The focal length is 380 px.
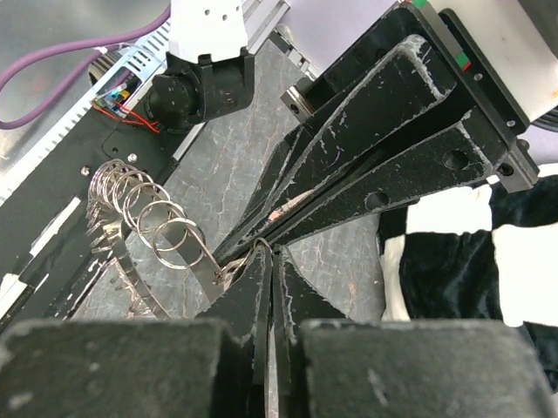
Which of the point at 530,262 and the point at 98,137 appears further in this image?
the point at 530,262

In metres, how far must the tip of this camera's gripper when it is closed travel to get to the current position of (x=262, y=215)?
0.017

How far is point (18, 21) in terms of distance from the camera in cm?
40.1

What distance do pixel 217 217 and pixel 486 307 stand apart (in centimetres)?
39.1

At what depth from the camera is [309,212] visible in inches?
5.98

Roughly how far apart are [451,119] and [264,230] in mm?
81

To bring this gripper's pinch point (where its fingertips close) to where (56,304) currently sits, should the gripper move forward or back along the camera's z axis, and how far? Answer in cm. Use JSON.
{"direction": "forward", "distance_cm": 22.6}

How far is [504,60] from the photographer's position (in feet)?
0.381

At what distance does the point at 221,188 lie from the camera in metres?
0.507

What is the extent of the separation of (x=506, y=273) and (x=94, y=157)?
0.551m

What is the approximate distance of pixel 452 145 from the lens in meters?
0.120

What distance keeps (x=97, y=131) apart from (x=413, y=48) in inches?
15.72

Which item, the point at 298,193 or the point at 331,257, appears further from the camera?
the point at 331,257

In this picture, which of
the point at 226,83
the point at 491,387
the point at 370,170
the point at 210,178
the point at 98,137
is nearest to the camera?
the point at 491,387

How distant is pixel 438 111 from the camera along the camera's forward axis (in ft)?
0.408

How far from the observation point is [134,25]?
477mm

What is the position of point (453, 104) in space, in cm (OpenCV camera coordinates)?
(5.6, -3.3, 12.1)

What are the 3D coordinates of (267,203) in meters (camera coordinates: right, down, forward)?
(-0.005, -0.002, 0.161)

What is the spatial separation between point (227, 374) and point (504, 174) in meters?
0.131

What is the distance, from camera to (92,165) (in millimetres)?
415

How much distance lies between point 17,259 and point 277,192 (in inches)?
13.09

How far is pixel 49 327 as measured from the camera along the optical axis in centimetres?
3.4

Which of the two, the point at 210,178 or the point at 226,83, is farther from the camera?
the point at 210,178

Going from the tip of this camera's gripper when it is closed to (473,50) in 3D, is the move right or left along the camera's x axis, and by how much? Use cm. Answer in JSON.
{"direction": "right", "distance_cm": 6.3}

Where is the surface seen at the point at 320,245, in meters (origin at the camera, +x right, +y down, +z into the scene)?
(0.064, 0.056, 0.585)

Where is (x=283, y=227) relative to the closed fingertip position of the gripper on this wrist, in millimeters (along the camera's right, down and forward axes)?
(4, -9, 8)

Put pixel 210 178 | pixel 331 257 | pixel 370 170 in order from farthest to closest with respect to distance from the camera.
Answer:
pixel 331 257 → pixel 210 178 → pixel 370 170
